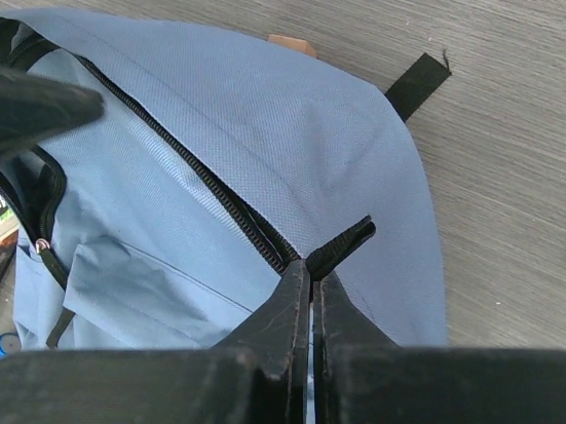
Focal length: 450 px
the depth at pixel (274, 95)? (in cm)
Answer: 20.4 centimeters
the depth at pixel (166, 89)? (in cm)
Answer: 18.6 centimeters
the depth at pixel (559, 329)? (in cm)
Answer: 29.5 centimeters
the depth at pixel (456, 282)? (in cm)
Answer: 31.8 centimeters
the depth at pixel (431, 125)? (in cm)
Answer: 32.2 centimeters
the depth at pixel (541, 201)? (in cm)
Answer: 29.7 centimeters
